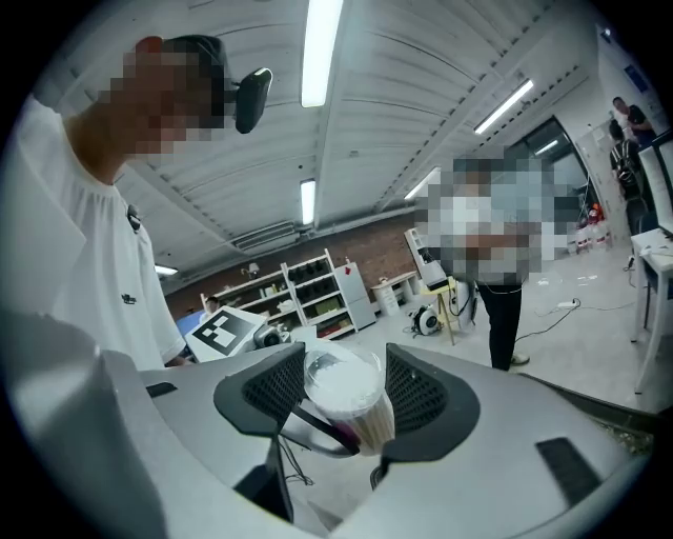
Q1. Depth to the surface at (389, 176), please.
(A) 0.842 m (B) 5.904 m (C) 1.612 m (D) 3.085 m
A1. (D)

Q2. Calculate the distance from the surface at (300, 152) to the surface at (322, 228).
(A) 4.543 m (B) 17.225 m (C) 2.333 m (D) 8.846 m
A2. (C)

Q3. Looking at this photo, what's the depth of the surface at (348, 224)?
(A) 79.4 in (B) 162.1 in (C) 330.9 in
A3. (B)

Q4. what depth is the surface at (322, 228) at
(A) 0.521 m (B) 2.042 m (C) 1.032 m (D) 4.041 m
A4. (D)

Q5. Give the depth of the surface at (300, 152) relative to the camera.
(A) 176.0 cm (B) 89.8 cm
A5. (A)

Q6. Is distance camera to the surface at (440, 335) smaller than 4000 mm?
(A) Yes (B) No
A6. (A)

